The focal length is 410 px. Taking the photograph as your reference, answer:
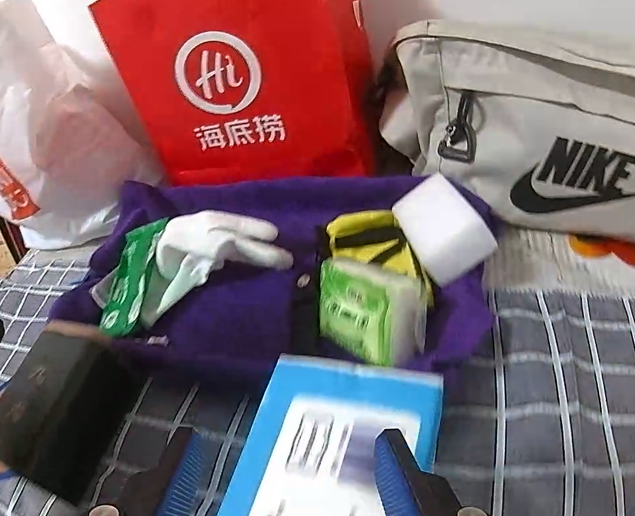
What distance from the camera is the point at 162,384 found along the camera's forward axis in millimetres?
282

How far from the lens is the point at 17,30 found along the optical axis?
283 millimetres

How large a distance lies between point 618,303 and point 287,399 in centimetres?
26.8

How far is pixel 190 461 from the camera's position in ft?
0.30

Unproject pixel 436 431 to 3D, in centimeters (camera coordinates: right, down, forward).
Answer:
(5.6, 7.7, 16.9)

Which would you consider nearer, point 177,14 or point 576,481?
point 576,481

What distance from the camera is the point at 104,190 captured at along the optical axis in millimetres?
415

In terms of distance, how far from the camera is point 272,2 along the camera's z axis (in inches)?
11.33

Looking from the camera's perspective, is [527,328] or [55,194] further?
[55,194]

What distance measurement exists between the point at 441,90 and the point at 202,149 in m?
0.24

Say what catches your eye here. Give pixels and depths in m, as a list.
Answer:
- grey Nike pouch (566,134): 0.276 m
- white glove (214,247): 0.313 m
- green tissue pack (360,313): 0.238 m
- green packet (131,287): 0.336 m
- red paper bag (247,54): 0.323 m
- white sponge block (446,227): 0.257 m

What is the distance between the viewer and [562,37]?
0.898 ft

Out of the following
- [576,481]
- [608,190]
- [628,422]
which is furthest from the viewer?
[608,190]

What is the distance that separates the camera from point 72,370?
9.01 inches

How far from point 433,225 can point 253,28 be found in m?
0.22

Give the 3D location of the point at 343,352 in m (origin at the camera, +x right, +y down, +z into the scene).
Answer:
(0.018, 0.062, 0.266)

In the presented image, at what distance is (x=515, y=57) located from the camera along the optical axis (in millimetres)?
275

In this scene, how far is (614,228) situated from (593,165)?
0.07m
